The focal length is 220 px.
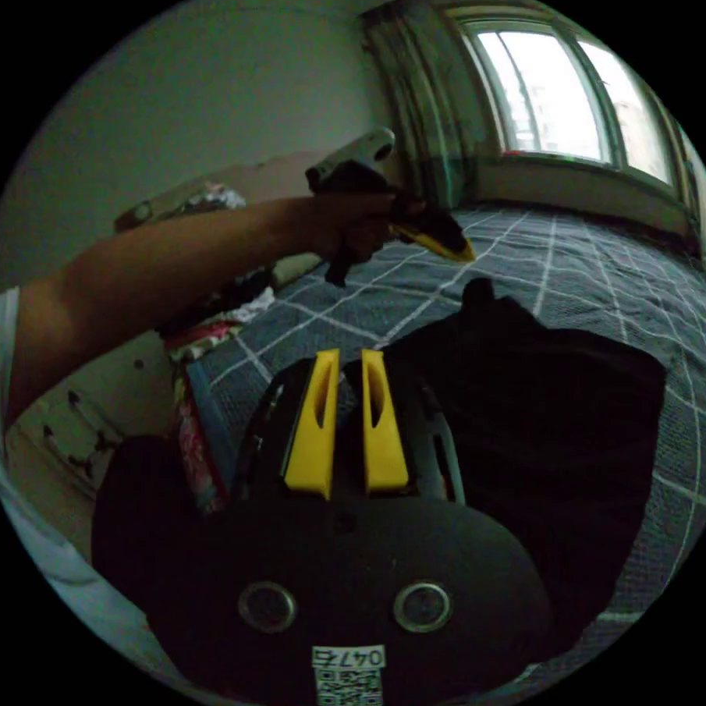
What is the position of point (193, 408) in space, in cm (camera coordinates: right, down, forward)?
(-33.9, 11.5, 38.6)

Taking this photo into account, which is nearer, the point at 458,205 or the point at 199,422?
the point at 199,422

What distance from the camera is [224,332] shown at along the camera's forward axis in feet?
1.852

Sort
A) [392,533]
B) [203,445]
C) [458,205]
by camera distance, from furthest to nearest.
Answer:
1. [458,205]
2. [203,445]
3. [392,533]

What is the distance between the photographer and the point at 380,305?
0.488m

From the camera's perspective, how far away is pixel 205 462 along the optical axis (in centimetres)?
28.3

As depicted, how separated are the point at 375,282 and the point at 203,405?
52.7 centimetres

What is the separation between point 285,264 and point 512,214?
1434 mm

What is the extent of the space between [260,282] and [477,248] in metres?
0.742

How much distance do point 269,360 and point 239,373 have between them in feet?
0.238

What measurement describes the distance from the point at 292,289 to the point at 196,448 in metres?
0.599

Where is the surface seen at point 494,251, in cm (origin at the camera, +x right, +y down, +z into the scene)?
(47.1, -34.1, 59.5)

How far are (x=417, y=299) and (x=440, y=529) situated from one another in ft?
1.531

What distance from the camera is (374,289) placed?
0.563m

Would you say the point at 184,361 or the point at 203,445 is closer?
the point at 203,445

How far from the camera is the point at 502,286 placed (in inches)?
16.72

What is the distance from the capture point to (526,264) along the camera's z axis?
48.4 centimetres

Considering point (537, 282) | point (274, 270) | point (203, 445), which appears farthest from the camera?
point (274, 270)

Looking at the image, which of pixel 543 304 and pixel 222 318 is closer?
pixel 543 304

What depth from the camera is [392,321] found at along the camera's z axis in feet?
1.384

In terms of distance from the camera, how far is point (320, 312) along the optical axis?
0.546 meters

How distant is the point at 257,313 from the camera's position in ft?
2.160

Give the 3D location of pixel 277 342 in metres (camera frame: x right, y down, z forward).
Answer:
(-0.173, -0.025, 0.484)
